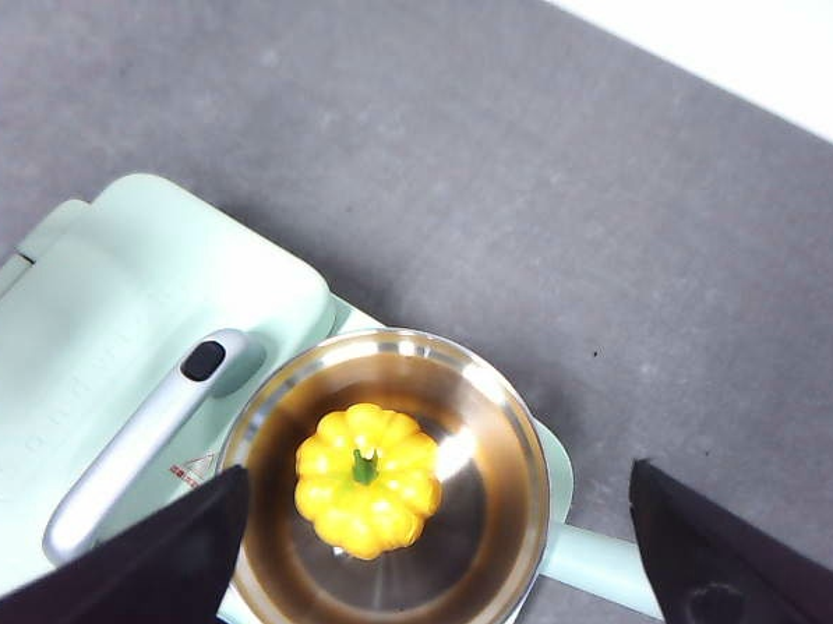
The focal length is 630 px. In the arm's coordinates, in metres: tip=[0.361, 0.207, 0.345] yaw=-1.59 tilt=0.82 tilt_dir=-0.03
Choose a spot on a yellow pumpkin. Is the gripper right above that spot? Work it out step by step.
Yellow pumpkin: at (367, 476)
Where the gripper would land: (430, 575)
Error right in the image ~ -0.034 m
Error up in the image ~ 0.045 m
Image right, in the arm's axes = (cos(yaw), sin(yaw)) = (cos(-1.59), sin(-1.59)) = (-0.019, -1.000)
Image up, in the arm's axes = (-sin(yaw), cos(yaw)) = (1.000, -0.019)
Move = error right * image right + error up * image up = -0.034 * (-0.019, -1.000) + 0.045 * (1.000, -0.019) = (0.046, 0.033) m
Goal = tip + move = (0.361, 0.207) + (0.046, 0.033) = (0.407, 0.240) m
Length of the move = sqrt(0.046**2 + 0.033**2) = 0.057 m
Lined up (within 0.02 m)? 0.057 >= 0.02, so no
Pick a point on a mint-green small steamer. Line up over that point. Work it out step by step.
Mint-green small steamer: at (162, 279)
Where the gripper would land: (430, 575)
Error right in the image ~ -0.162 m
Error up in the image ~ 0.162 m
Image right, in the arm's axes = (cos(yaw), sin(yaw)) = (cos(-1.59), sin(-1.59)) = (-0.019, -1.000)
Image up, in the arm's axes = (-sin(yaw), cos(yaw)) = (1.000, -0.019)
Move = error right * image right + error up * image up = -0.162 * (-0.019, -1.000) + 0.162 * (1.000, -0.019) = (0.165, 0.159) m
Goal = tip + move = (0.361, 0.207) + (0.165, 0.159) = (0.526, 0.366) m
Length of the move = sqrt(0.165**2 + 0.159**2) = 0.229 m
Lined up to begin with (within 0.02 m)? 0.229 >= 0.02, so no
